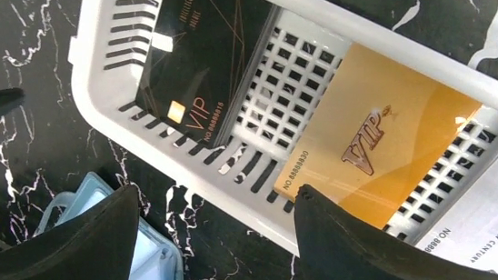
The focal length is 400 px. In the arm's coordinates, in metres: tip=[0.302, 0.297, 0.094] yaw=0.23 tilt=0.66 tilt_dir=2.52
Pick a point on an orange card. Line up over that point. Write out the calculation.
Orange card: at (379, 133)
Going straight down, the gripper lands at: (278, 129)
Gap right in the picture ≈ 0.050 m
Gap up in the picture ≈ 0.012 m
Picture right, in the arm's axes = (cos(yaw), sin(yaw)) = (cos(0.23), sin(0.23)) = (0.974, 0.228)
Picture up, in the arm's axes = (-sin(yaw), cos(yaw)) = (-0.228, 0.974)
Move = gap right * picture right + gap up * picture up = 0.050 * (0.974, 0.228) + 0.012 * (-0.228, 0.974) = (0.046, 0.023) m
Target = tip + move = (0.302, 0.297) + (0.046, 0.023) = (0.348, 0.320) m
Length of the move = sqrt(0.046^2 + 0.023^2) = 0.051 m
Lined up before moving (within 0.02 m)? 0.051 >= 0.02, so no
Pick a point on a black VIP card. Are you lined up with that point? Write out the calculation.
Black VIP card: at (199, 55)
Going straight down, the gripper lands at: (278, 129)
Gap right in the picture ≈ -0.039 m
Gap up in the picture ≈ 0.038 m
Picture right, in the arm's axes = (cos(yaw), sin(yaw)) = (cos(0.23), sin(0.23)) = (0.974, 0.228)
Picture up, in the arm's axes = (-sin(yaw), cos(yaw)) = (-0.228, 0.974)
Move = gap right * picture right + gap up * picture up = -0.039 * (0.974, 0.228) + 0.038 * (-0.228, 0.974) = (-0.047, 0.028) m
Target = tip + move = (0.302, 0.297) + (-0.047, 0.028) = (0.255, 0.325) m
Length of the move = sqrt((-0.047)^2 + 0.028^2) = 0.055 m
Lined up (within 0.02 m)? 0.055 >= 0.02, so no
